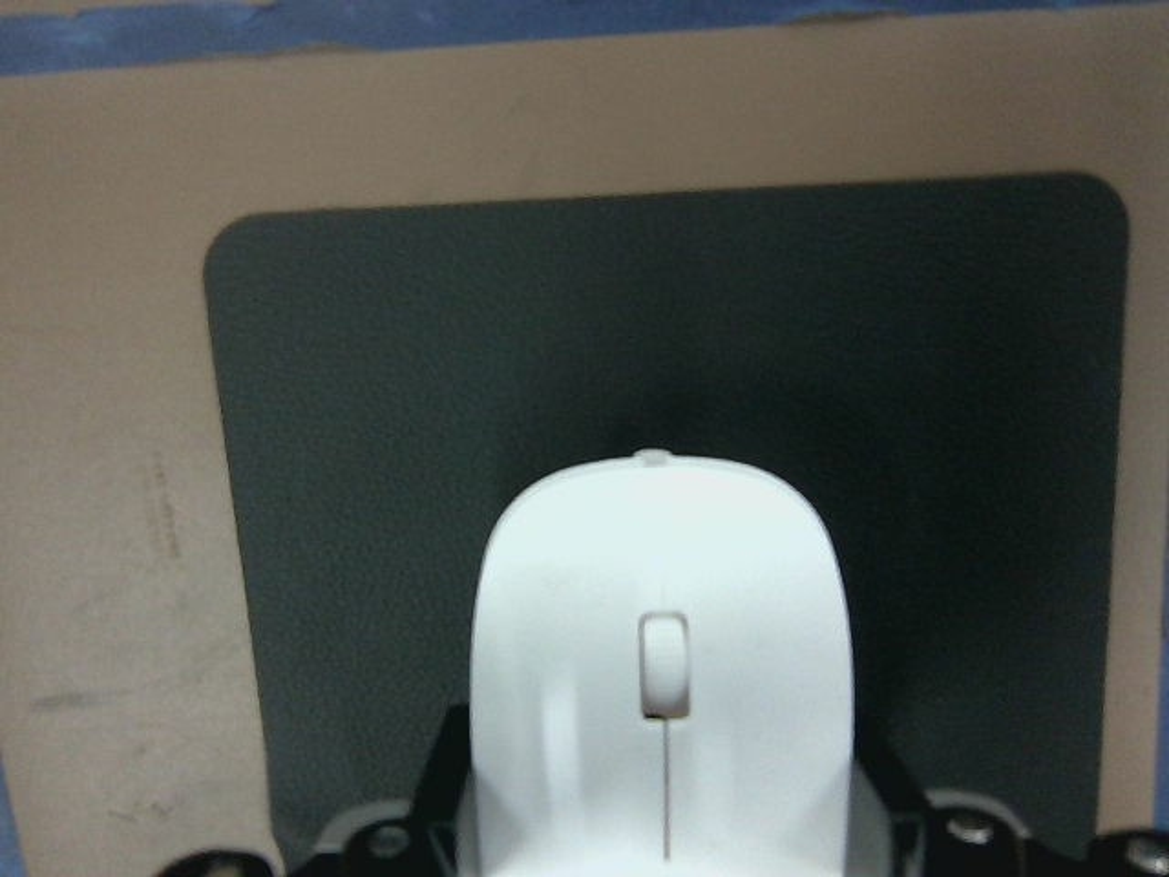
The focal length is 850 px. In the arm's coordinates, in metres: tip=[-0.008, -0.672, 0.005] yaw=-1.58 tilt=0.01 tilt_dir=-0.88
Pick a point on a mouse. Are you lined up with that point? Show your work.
Mouse: pixel (663, 649)
Where the gripper would land: (650, 744)
Offset right in the picture: about 0.000 m
Offset up in the picture: about 0.030 m
Picture right, in the arm's axes = (cos(yaw), sin(yaw)) = (cos(-1.58), sin(-1.58)) = (-0.009, -1.000)
Picture up, in the arm's axes = (-sin(yaw), cos(yaw)) = (1.000, -0.009)
Move = offset right * picture right + offset up * picture up = 0.000 * (-0.009, -1.000) + 0.030 * (1.000, -0.009) = (0.030, 0.000) m
Target = tip + move = (-0.008, -0.672) + (0.030, 0.000) = (0.022, -0.672) m
Distance to move = sqrt(0.030^2 + 0.000^2) = 0.030 m
Lined up (within 0.02 m)? 0.030 >= 0.02, so no
